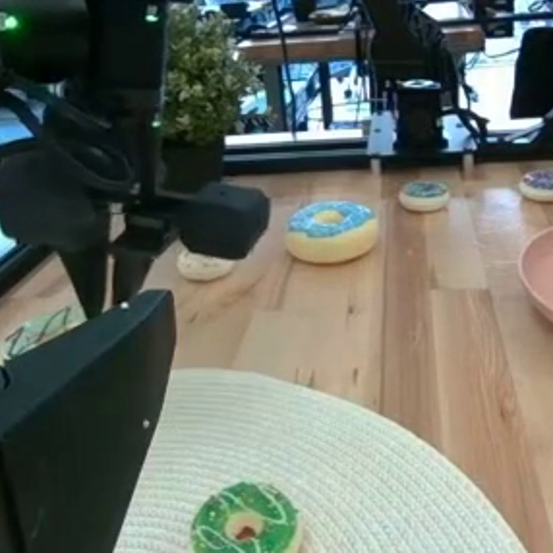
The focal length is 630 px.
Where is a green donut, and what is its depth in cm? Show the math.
Pixel: (246, 523)
Endpoints: (196, 517), (296, 517)
Span in pixels = 296 - 196 = 100 px
True span ≈ 4.7 cm
Distance from the camera = focal length · true span / span in pixels = 630 · 4.7 / 100 = 29.6 cm
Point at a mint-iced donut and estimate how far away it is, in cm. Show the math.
Pixel: (333, 227)
Endpoints: (287, 232), (378, 232)
Span in pixels = 378 - 287 = 91 px
True span ≈ 7.8 cm
Distance from the camera = focal length · true span / span in pixels = 630 · 7.8 / 91 = 54.0 cm
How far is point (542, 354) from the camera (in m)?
0.388
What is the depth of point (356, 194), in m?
0.674
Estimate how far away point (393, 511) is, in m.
0.284
